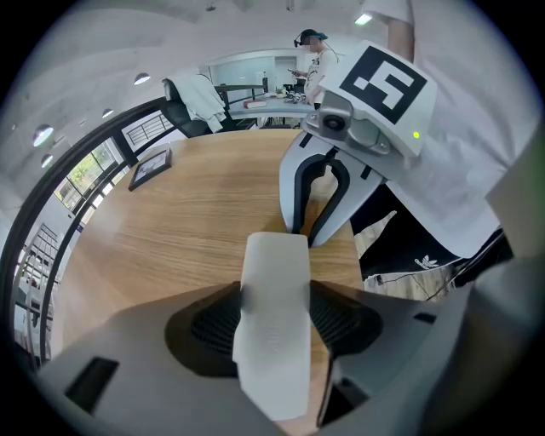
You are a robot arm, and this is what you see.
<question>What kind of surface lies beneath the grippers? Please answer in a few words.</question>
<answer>A light brown wooden tabletop.</answer>
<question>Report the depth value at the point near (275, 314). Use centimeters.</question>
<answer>I'd say 8.5cm.</answer>
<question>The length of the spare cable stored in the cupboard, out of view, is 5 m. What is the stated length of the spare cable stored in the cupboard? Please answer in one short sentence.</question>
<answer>The spare cable is stated to be 5 m long.</answer>
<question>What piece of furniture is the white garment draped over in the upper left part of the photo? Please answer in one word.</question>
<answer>Chair</answer>
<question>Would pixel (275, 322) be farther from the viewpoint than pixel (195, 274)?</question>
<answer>No</answer>
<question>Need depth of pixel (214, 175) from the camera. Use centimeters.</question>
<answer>Somewhere near 26.1cm.</answer>
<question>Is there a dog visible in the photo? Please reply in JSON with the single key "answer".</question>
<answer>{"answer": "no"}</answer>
